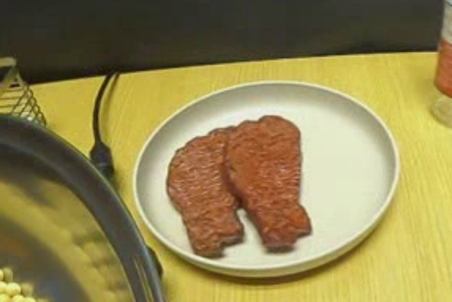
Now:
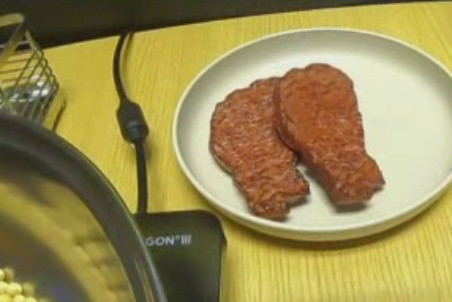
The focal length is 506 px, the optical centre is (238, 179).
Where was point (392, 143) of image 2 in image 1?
[325, 192]
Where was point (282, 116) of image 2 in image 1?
[227, 165]
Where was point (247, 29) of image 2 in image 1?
[216, 77]
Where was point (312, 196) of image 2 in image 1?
[246, 238]
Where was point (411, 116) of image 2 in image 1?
[347, 168]
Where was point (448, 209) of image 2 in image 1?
[366, 255]
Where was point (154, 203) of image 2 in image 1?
hidden
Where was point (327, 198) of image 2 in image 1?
[260, 240]
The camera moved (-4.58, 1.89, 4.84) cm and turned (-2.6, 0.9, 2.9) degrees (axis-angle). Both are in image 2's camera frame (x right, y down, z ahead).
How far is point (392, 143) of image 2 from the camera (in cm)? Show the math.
In image 1: (325, 192)
Lens distortion: too large to triangulate
Estimated depth ≈ 34.5 cm
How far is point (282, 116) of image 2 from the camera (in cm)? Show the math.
In image 1: (227, 165)
Lens distortion: too large to triangulate
Estimated depth ≈ 33.7 cm
